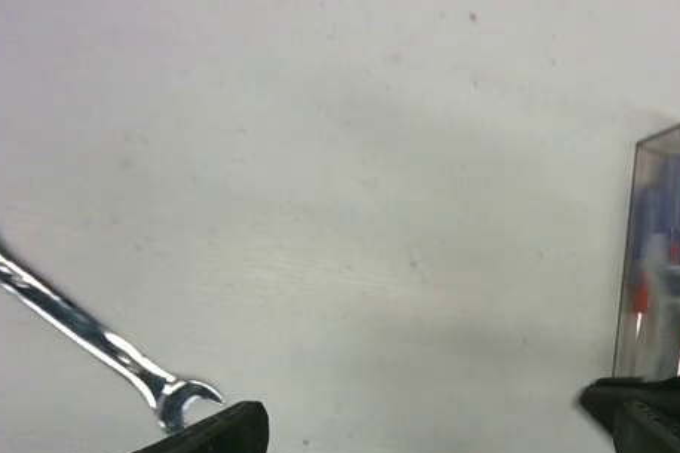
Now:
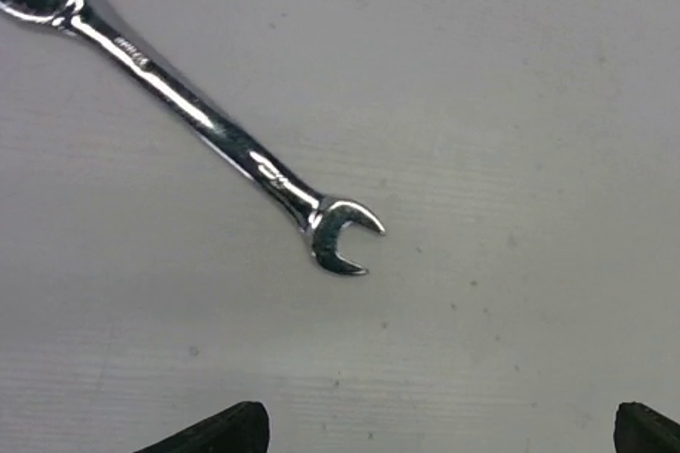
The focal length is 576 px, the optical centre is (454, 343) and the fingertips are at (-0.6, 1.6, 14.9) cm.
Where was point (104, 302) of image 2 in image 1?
out of view
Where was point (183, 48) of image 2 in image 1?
[59, 265]
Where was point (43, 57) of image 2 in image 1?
out of view
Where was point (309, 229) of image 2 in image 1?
[159, 403]
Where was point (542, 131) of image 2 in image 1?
[365, 320]
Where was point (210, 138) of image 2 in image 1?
[75, 332]
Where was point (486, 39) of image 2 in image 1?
[316, 253]
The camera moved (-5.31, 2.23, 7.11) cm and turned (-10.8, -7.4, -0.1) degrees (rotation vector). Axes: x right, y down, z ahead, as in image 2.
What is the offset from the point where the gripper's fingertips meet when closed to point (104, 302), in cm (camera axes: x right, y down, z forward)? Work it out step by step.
Same point in image 1: out of view, so can't triangulate
Estimated depth ≈ 23.7 cm
Right of the camera = (x - centre x) * depth / focal length = (104 - 454) * 23.7 / 576 = -14.4 cm
Down from the camera = (y - centre y) * depth / focal length = (302 - 343) * 23.7 / 576 = -1.7 cm
From the fingertips = (right, down, depth) - fingertips = (-14.4, -1.7, 23.7) - (-0.6, 1.6, 14.9) = (-13.8, -3.3, 8.8) cm
Would the fingertips close on that exact spot? no
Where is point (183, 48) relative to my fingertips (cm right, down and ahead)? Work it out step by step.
Same point in image 1: (59, 265)
Lens distortion: small
With the camera's turn undone = (59, 265) rotated by (10.8, 7.4, 0.1) degrees = (146, 160)
Shift in y = 160 - 48 = 112 px
Pixels from centre = 160 - 343 = -183 px
Depth = (focal length * move down - pixels from centre * move ahead) / shift = (576 * 2.23 - (-183) * 7.11) / 112 = (1284.48 - (-1301.13)) / 112 = 2585.61 / 112 = 23.1 cm
Right of the camera = (x - centre x) * depth / focal length = (183 - 454) * 23.1 / 576 = -10.9 cm
Down from the camera = (y - centre y) * depth / focal length = (48 - 343) * 23.1 / 576 = -11.8 cm
From the fingertips = (right, down, depth) - fingertips = (-10.9, -11.8, 23.1) - (-0.6, 1.6, 14.9) = (-10.3, -13.4, 8.2) cm
Would the fingertips close on that exact spot? no
